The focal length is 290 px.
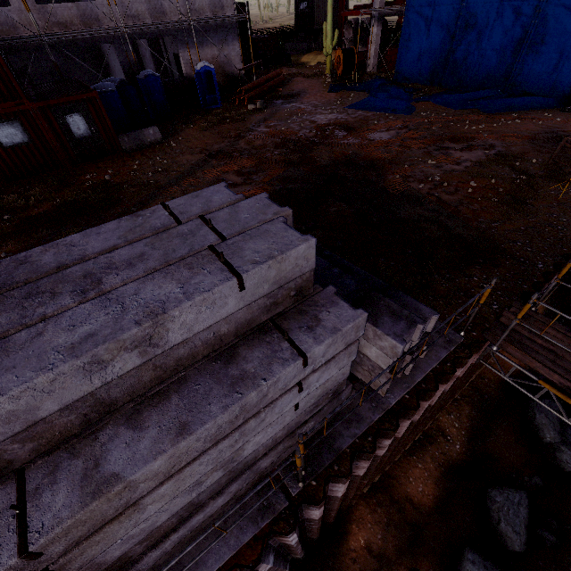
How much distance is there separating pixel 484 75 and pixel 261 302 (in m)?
22.5

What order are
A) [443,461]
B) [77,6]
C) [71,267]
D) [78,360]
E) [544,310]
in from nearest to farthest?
[78,360] → [71,267] → [443,461] → [544,310] → [77,6]

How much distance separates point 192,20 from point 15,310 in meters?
22.5

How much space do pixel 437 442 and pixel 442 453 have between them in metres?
0.35

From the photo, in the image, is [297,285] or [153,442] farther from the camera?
[297,285]

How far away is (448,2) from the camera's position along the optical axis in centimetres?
1686

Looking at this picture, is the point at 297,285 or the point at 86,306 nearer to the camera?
the point at 86,306

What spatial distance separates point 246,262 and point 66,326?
149cm

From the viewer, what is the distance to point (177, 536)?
123 inches

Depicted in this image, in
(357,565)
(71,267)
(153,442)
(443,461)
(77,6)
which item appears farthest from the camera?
(77,6)

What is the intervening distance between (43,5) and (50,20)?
0.55 metres

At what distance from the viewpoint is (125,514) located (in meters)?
2.27

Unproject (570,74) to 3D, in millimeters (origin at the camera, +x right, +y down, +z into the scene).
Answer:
(14275, -10566, 14297)

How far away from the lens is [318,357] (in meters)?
2.91

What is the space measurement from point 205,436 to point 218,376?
49 centimetres

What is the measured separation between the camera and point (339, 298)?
3.24 m

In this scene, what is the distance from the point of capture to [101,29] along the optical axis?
15594 mm

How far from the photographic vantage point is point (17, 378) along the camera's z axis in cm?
190

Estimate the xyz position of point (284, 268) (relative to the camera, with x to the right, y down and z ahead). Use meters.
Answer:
(-0.01, -0.16, 2.77)

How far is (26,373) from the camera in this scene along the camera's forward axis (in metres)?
1.93

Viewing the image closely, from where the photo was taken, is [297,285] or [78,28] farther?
[78,28]

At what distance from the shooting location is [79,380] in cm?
208

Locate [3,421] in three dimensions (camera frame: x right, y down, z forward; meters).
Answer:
(-1.88, 0.91, 1.90)
